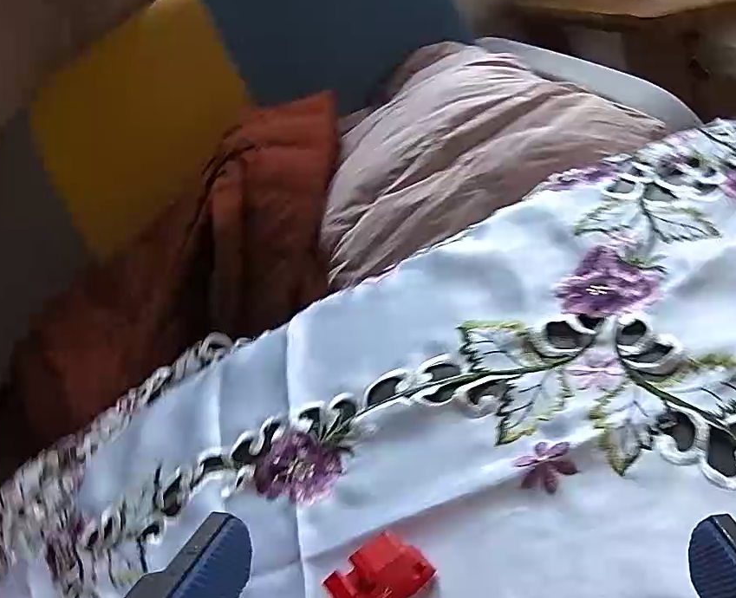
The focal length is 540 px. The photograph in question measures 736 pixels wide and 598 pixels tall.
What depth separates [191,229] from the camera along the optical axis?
2.139 ft

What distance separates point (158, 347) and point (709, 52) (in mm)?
955

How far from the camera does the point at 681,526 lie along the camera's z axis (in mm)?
171

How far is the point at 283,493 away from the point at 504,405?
5.20 inches

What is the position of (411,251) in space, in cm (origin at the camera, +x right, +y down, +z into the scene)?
(3.9, -4.3, 48.8)

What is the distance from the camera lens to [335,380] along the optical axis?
336 millimetres

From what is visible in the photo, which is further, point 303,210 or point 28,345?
point 28,345

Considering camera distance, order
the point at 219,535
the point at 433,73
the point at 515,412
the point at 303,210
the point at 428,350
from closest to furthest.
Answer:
1. the point at 219,535
2. the point at 515,412
3. the point at 428,350
4. the point at 303,210
5. the point at 433,73

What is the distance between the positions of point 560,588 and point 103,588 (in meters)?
0.287

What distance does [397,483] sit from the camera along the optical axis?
255 millimetres

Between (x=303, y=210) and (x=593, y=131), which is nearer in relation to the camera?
(x=593, y=131)

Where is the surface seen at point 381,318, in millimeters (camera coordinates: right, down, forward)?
(9, 13, 361)

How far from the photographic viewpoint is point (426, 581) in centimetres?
20.8

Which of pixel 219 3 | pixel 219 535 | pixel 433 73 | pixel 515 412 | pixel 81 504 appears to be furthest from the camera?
pixel 219 3

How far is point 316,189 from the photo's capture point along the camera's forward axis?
60.9cm

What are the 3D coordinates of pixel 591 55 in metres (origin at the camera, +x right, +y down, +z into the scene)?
(0.364, -0.435, 0.800)

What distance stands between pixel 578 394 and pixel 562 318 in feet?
0.177

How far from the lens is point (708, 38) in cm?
70.5

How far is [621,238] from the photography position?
1.033ft

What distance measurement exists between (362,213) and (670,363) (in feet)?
1.239

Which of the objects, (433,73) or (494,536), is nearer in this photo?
(494,536)

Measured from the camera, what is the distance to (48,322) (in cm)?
76.7

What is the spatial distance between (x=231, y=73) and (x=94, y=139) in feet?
0.856
